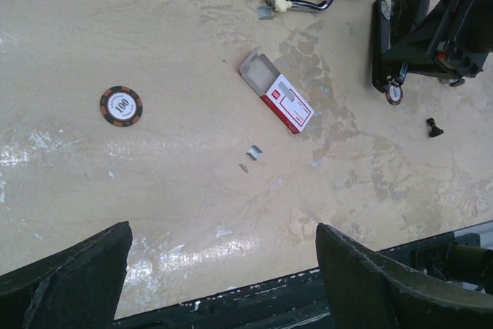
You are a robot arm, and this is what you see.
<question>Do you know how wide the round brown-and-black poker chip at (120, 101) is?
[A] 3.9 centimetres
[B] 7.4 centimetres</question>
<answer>A</answer>
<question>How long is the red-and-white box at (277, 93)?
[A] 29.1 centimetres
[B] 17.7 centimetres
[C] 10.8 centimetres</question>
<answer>C</answer>
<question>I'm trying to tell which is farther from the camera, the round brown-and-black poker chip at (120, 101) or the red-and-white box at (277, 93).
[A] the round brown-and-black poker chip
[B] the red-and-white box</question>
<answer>B</answer>
